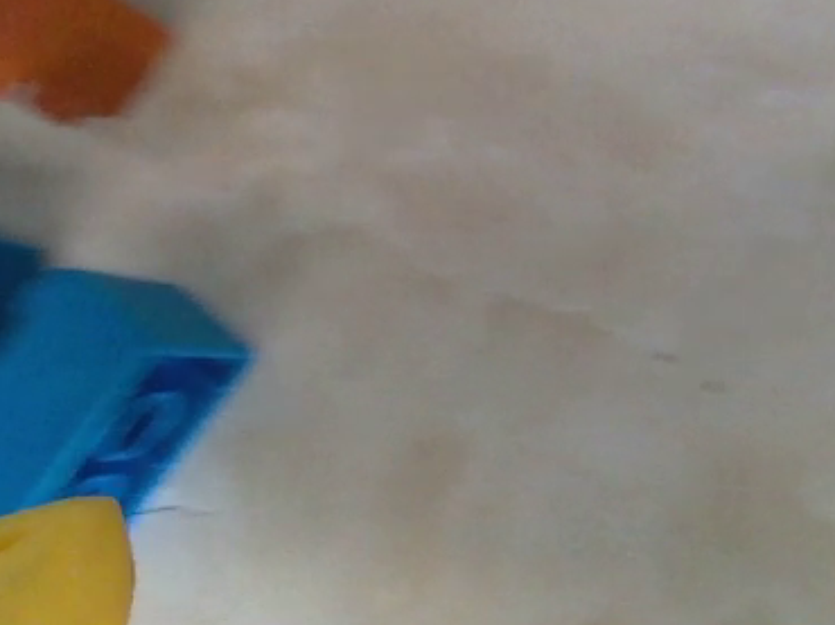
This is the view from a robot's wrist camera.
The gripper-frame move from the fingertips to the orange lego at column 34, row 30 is 6.9 centimeters left, 3.8 centimeters up and 6.6 centimeters forward.
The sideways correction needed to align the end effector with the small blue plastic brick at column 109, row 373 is 5.2 centimeters left.
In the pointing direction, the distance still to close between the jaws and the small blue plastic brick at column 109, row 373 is 3.1 centimeters.
